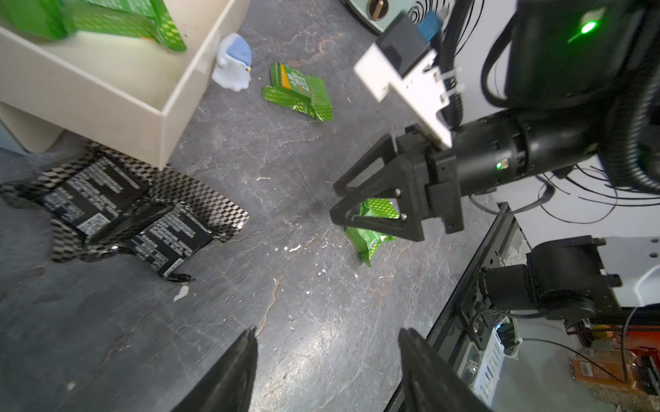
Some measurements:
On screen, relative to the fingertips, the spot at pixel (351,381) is lower.
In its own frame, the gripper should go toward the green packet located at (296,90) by 3.7 centimeters left and 8.0 centimeters up.
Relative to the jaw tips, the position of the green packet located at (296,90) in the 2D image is higher.
